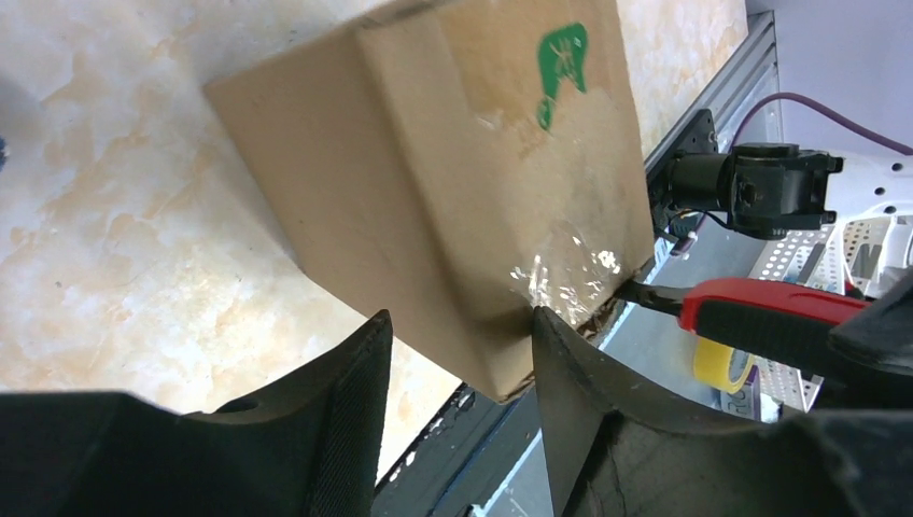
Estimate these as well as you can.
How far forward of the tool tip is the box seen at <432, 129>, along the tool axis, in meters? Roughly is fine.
0.02 m
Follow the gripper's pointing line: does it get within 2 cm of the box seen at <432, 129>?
No
